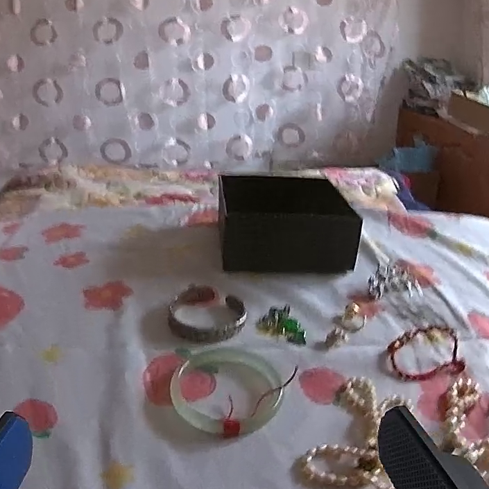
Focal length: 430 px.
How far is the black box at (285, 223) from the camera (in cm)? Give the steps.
Physical size ≈ 12.8 cm
Edges: (219, 223), (361, 224)
Size in pixels = √((361 - 219)² + (224 - 223)²) = 142 px
Depth = focal length × physical size / size in pixels = 430 × 12.8 / 142 = 38.8 cm
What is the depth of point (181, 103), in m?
2.01
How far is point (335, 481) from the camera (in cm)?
20.5
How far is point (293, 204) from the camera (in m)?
0.47
